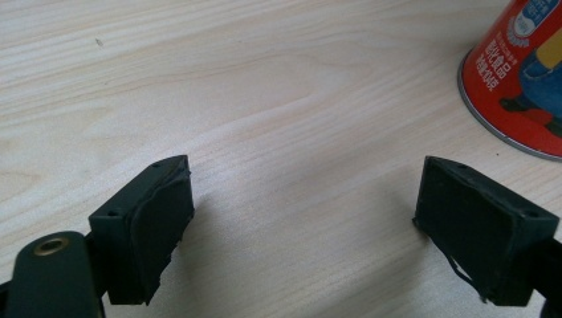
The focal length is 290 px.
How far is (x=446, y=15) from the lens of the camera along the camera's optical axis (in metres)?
0.16

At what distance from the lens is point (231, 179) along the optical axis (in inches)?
4.29

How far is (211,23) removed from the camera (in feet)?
0.50

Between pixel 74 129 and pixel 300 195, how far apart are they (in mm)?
98

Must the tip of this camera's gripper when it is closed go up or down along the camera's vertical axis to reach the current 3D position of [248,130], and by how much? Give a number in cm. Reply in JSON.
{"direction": "up", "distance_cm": 1.9}

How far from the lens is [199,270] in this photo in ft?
0.31

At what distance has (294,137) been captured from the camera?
0.12 metres

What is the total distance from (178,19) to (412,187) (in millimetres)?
143

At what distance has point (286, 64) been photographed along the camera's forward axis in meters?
0.14

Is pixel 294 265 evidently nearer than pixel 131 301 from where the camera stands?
No

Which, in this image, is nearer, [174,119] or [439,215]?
[439,215]

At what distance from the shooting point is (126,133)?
119 mm

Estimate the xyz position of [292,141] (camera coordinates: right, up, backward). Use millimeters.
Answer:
(4, 7, -117)

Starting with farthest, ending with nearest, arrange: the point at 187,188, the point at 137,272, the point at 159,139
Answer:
the point at 159,139
the point at 187,188
the point at 137,272

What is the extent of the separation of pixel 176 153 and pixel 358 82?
8.6 cm

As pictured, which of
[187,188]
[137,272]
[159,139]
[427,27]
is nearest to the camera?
[137,272]

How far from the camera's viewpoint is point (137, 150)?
0.12 meters

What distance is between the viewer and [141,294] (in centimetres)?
6.2

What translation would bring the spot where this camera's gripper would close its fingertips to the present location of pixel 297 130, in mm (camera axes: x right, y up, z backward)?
(-3, 19, -6)

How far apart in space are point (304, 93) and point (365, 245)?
6.9cm

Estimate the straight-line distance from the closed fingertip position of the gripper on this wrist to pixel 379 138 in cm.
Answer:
3.5

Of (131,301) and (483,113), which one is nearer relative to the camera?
(131,301)

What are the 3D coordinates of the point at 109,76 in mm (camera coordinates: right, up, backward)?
(-81, 39, -134)

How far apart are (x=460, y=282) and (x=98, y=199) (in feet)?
0.42

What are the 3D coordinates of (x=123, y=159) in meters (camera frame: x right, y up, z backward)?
(-0.062, 0.000, -0.113)

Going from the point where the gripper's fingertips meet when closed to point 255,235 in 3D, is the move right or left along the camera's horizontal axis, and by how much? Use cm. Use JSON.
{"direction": "left", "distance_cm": 1.9}

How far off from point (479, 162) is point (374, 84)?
0.176ft
